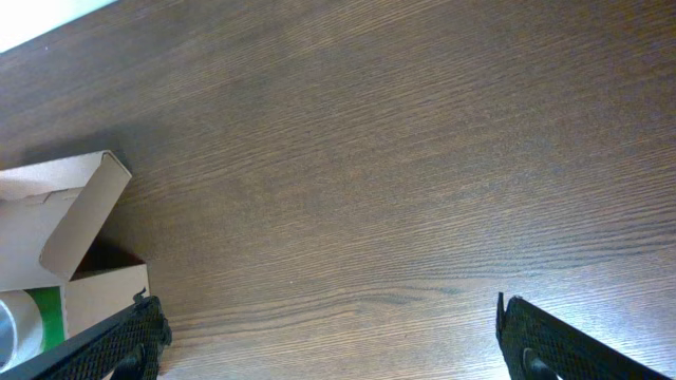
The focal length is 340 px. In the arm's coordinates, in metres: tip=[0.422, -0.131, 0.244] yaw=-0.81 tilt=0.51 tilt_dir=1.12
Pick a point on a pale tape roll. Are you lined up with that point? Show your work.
Pale tape roll: pixel (19, 311)
Where the gripper would land: (384, 234)
Offset right in the picture ~ -0.364 m
Offset up in the picture ~ -0.081 m
Picture right, in the arm's axes = (cos(yaw), sin(yaw)) = (cos(-0.81), sin(-0.81)) = (0.689, -0.724)
Picture up, in the arm's axes = (-sin(yaw), cos(yaw)) = (0.724, 0.689)
Move = offset right * picture right + offset up * picture up = -0.364 * (0.689, -0.724) + (-0.081) * (0.724, 0.689) = (-0.309, 0.208) m
New position = tip + move = (0.422, -0.131) + (-0.309, 0.208) = (0.113, 0.077) m
Length of the move = sqrt((-0.309)**2 + 0.208**2) = 0.372 m
Lined up (within 0.02 m)? 0.372 >= 0.02, so no
